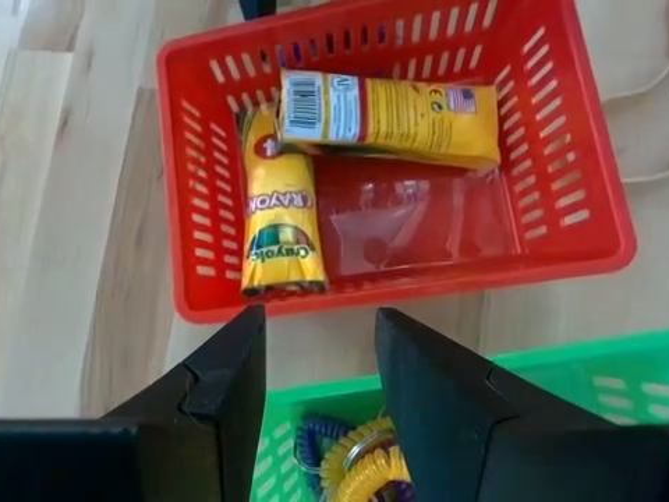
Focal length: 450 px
Which way should you move, and how far in each direction, so you point directly at the green basket near x=641, y=378 (cm)? No need to be exact. Say it as you would aloud. Answer: right: twelve centimetres / down: four centimetres
alignment move for the red basket near x=527, y=223 (cm)? No need to be exact. Say it as you would aloud. Answer: right: nine centimetres / up: zero centimetres
Would the hand remain short of the green basket near x=641, y=378 following a 6 centimetres forward move along its axis? Answer: no
